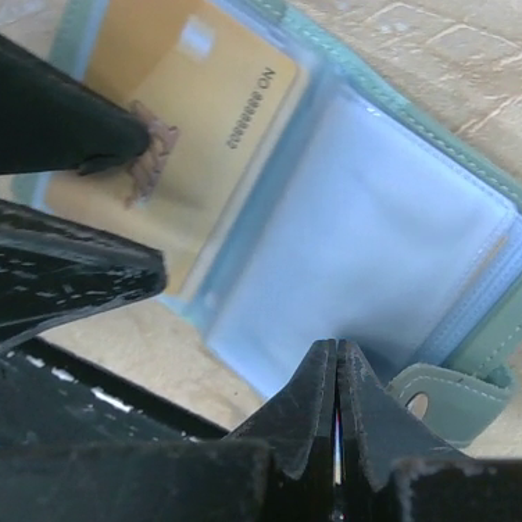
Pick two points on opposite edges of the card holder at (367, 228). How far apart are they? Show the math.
Actual span ~ 16.6 cm
Opposite edges: (60, 29), (512, 382)
Span in the image = sqrt((512 - 60)**2 + (382 - 29)**2) = 574 px
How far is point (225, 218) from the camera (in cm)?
16.4
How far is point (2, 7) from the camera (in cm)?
16.6
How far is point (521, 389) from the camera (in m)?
0.16
